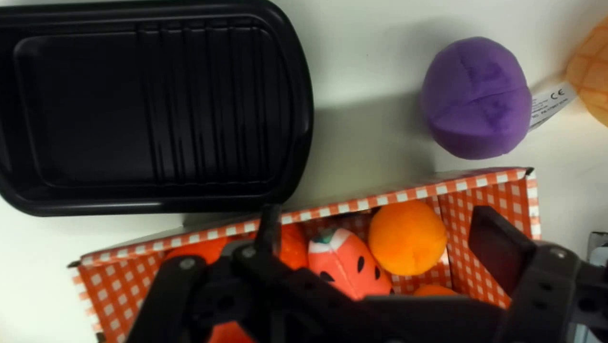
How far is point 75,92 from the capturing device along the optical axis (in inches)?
11.14

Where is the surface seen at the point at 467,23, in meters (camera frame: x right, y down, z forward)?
(0.123, -0.111, 0.263)

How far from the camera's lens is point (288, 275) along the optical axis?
0.317 ft

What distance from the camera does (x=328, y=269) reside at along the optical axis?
25.0cm

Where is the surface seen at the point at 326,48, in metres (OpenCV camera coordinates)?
(0.018, -0.095, 0.271)

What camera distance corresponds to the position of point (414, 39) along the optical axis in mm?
267

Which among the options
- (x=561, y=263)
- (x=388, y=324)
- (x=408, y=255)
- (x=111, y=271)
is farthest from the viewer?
(x=408, y=255)

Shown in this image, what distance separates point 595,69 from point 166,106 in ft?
1.023

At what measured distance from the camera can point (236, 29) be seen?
26.7 cm

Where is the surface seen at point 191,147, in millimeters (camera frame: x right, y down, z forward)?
(-93, -20, 290)

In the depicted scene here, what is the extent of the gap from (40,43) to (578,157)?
0.438m

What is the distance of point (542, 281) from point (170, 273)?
10.3cm

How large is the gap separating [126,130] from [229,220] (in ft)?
0.371

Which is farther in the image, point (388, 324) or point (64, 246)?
point (64, 246)

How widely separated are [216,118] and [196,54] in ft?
0.165

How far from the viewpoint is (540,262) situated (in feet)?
0.354

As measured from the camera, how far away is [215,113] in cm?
28.4

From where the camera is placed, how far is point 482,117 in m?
0.220

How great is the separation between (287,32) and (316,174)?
113 mm

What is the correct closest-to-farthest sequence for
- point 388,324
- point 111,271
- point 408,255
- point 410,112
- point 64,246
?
point 388,324 → point 111,271 → point 408,255 → point 410,112 → point 64,246

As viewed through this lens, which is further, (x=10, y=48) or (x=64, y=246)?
(x=64, y=246)

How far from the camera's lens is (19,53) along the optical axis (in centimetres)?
27.7

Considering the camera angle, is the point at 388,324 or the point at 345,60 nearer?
the point at 388,324
